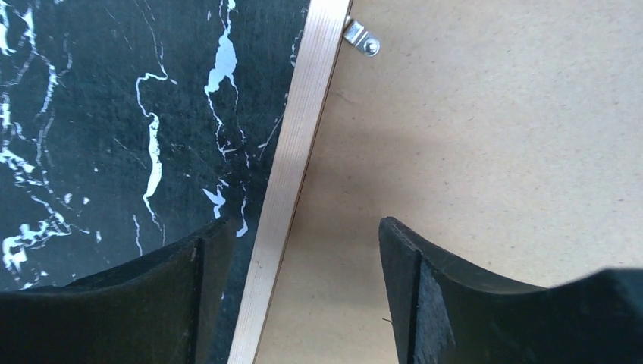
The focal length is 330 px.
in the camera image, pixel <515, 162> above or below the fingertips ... Above.
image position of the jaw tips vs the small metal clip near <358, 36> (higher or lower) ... Lower.
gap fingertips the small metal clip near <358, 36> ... 8.4 cm.
